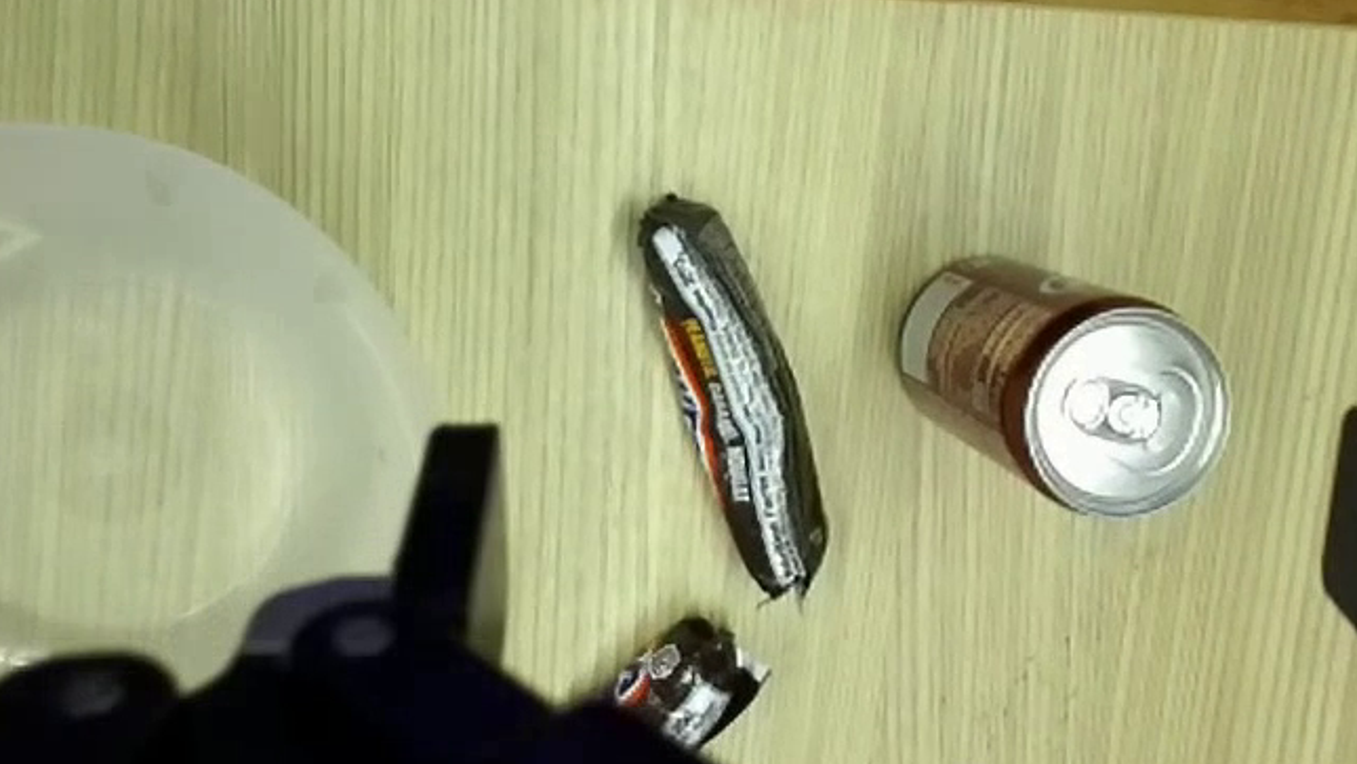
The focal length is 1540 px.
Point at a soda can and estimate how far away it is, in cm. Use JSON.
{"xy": [1050, 365], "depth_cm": 37.9}
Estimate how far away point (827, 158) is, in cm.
46.8
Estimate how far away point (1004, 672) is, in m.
0.50
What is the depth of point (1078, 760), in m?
0.51
